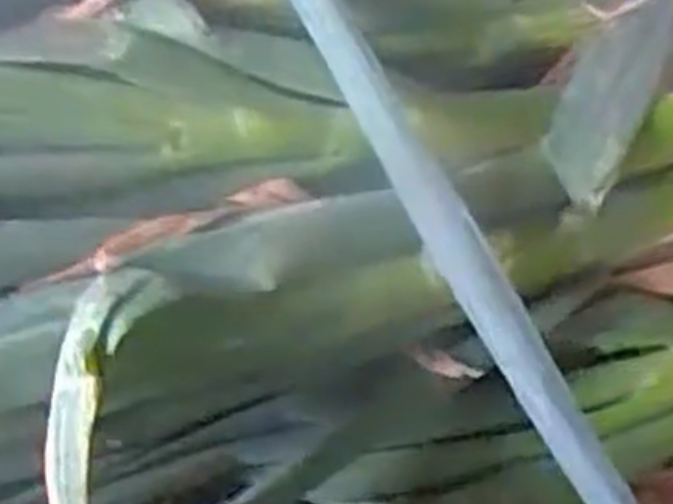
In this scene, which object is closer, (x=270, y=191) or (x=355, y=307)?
(x=355, y=307)

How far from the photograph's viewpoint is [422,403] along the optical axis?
44.6 cm

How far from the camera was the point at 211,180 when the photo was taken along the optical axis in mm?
457

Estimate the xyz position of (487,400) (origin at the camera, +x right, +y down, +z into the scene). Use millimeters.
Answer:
(60, 59, 446)

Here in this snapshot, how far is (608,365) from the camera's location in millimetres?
455

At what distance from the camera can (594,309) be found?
457 millimetres

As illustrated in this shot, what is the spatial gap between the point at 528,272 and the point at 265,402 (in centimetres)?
11.2

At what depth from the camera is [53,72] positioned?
44.1 cm

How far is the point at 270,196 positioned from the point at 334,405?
87 millimetres

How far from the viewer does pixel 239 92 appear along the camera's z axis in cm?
45.2

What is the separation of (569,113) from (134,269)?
6.87 inches

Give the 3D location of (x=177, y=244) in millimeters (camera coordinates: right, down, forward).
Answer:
(-56, -2, 400)

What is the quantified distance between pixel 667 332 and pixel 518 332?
12.1 centimetres

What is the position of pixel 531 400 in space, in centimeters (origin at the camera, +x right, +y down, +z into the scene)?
(6.2, 4.7, 35.7)

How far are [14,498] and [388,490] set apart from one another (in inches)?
5.76

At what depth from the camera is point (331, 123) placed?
1.520 feet

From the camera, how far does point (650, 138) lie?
1.450 feet

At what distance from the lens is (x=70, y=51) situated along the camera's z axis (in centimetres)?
44.5

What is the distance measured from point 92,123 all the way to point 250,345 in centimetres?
10.9
